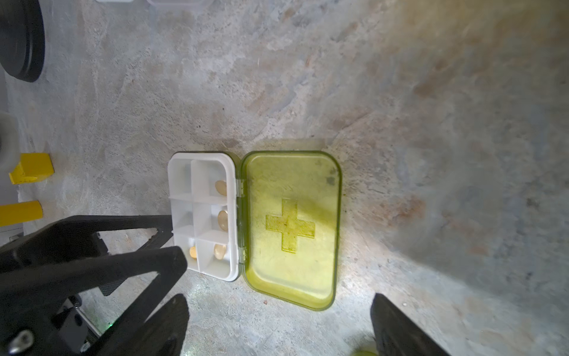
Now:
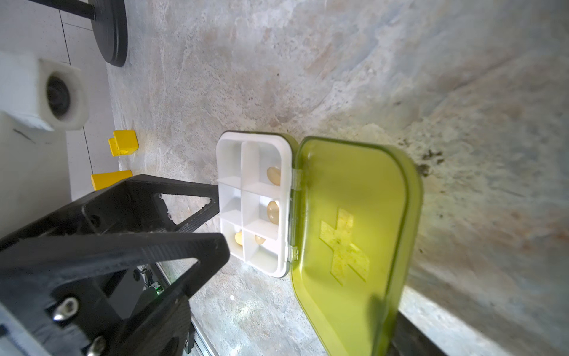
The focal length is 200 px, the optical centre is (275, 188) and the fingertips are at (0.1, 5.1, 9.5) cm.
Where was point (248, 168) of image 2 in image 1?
[198, 184]
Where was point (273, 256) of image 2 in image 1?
[226, 263]
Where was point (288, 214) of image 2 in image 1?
[236, 219]
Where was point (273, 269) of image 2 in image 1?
[226, 274]
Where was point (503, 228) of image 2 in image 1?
[377, 214]
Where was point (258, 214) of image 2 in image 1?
[211, 225]
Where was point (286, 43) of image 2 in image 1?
[229, 86]
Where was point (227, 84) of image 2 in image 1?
[174, 112]
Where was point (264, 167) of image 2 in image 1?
[213, 181]
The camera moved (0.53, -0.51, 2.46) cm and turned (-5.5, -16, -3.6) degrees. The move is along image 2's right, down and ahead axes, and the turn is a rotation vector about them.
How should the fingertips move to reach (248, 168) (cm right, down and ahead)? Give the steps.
Same point in image 1: (198, 184)
Lens distortion: small
Corrected for the turn = (198, 184) rotated by (5.5, 16, 3.6) degrees = (258, 163)
Shift in x = 258 - 248 = 10 px
Pixels from centre = 258 - 275 = -17 px
Depth = (focal length × move right - pixels from centre × move ahead) / shift = (200 × 0.53 - (-17) × 2.46) / 10 = (106 - (-41.82)) / 10 = 147.82 / 10 = 14.8 cm
Right of the camera = (x - centre x) × depth / focal length = (248 - 275) × 14.8 / 200 = -2.0 cm
Down from the camera = (y - centre y) × depth / focal length = (168 - 188) × 14.8 / 200 = -1.5 cm
Offset = (right, down, depth) - fingertips = (-2.0, -1.5, 14.8) - (0.1, 5.1, 9.5) = (-2.1, -6.6, 5.3) cm
Would the fingertips close on that exact spot? no
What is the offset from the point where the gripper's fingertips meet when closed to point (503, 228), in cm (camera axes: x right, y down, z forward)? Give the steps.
Same point in image 1: (377, 214)
Lens distortion: small
Corrected for the turn = (377, 214) rotated by (5.5, 16, 3.6) degrees = (458, 208)
Shift in x = 458 - 503 = -45 px
Pixels from centre = 458 - 275 = 183 px
Depth = (focal length × move right - pixels from centre × move ahead) / shift = (200 × 0.53 - 183 × 2.46) / (-45) = (106 - 450.18) / (-45) = -344.18 / (-45) = 7.6 cm
Right of the camera = (x - centre x) × depth / focal length = (503 - 275) × 7.6 / 200 = 8.7 cm
Down from the camera = (y - centre y) × depth / focal length = (228 - 188) × 7.6 / 200 = 1.5 cm
Offset = (right, down, depth) - fingertips = (8.7, 1.5, 7.6) - (0.1, 5.1, 9.5) = (8.6, -3.6, -1.9) cm
Would the fingertips close on that exact spot? no
